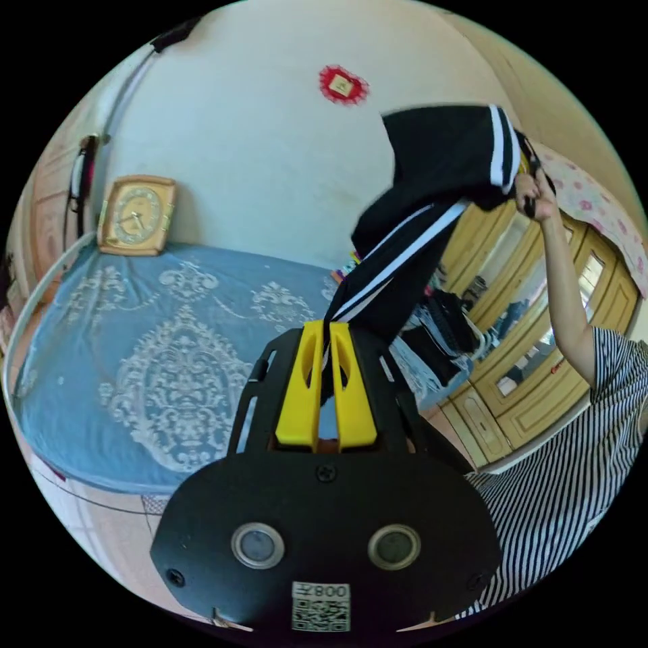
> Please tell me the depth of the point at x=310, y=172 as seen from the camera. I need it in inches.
58.0
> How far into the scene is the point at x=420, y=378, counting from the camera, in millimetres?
1516
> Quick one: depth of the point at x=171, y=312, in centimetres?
95.4
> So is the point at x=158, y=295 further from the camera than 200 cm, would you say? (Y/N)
N
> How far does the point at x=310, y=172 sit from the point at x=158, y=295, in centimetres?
170.3
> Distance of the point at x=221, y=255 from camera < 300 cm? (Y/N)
Y
